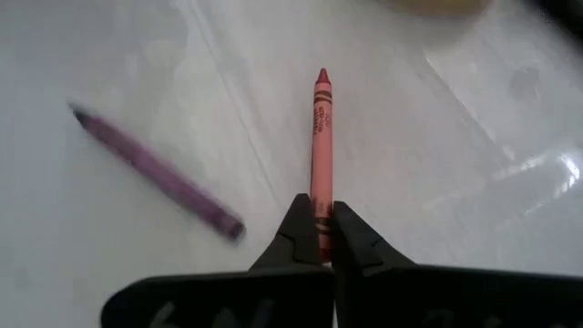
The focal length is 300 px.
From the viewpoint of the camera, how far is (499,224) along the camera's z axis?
13.6 centimetres

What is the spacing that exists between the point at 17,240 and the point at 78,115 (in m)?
0.06

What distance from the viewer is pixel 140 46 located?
154mm

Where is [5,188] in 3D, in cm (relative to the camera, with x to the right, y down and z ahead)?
(-11.1, 0.9, 11.3)

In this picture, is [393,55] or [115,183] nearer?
[115,183]

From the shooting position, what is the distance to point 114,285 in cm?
10.5

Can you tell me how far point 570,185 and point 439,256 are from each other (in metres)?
0.09

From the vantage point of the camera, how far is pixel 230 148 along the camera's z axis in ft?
0.44

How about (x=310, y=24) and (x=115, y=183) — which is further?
(x=310, y=24)

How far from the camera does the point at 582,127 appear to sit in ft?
0.57

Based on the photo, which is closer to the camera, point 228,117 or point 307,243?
point 307,243

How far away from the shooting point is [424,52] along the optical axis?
7.26 inches

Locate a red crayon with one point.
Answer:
(320, 137)

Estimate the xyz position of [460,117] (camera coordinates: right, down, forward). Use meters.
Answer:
(0.094, -0.027, 0.163)

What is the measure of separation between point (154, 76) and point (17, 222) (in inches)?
3.28

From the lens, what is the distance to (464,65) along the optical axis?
184 mm

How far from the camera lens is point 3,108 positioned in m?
0.13

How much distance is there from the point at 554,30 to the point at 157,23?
0.28 metres
